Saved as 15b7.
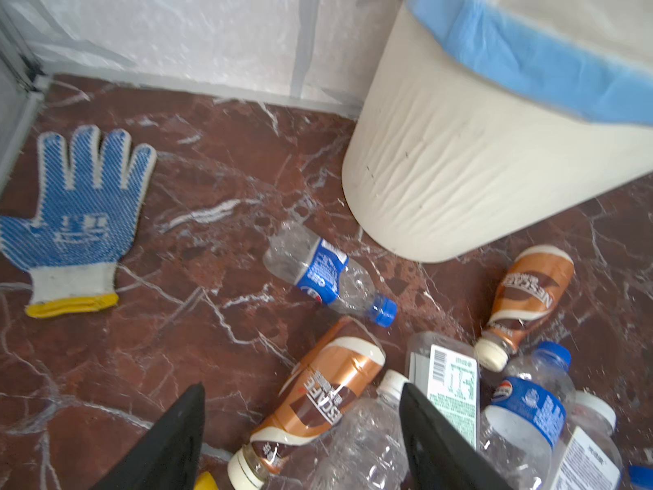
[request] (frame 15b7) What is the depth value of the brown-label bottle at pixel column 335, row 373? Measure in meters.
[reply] 0.242
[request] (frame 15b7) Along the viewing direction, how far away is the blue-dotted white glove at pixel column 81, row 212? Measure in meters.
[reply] 0.281
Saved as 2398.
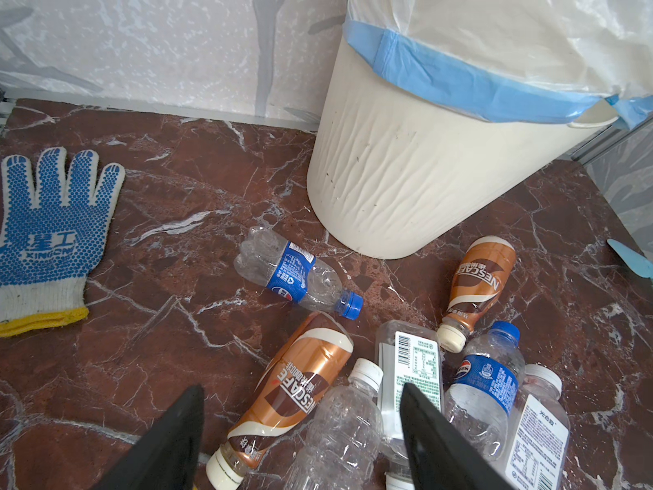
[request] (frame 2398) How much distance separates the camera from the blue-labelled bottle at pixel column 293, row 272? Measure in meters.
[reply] 0.302
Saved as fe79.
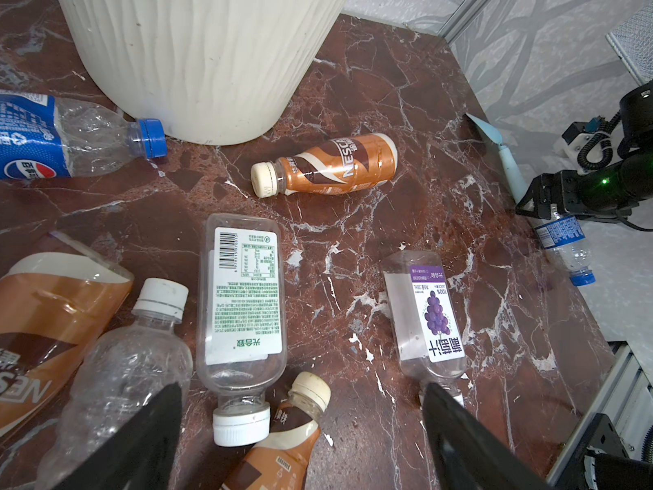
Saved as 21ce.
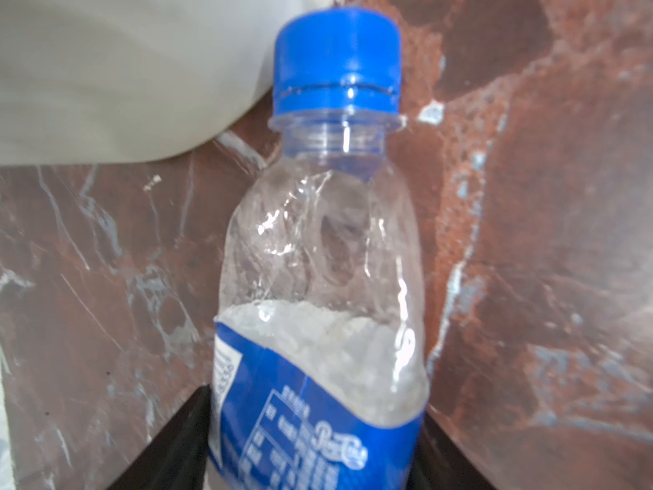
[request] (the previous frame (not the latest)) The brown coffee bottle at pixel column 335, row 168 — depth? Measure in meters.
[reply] 0.280
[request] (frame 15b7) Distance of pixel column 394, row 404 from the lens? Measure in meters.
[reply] 0.266
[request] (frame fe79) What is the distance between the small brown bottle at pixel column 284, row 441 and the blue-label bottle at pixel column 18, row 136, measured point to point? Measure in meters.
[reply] 0.260
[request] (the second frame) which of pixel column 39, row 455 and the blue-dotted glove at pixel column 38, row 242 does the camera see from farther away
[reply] blue-dotted glove at pixel column 38, row 242
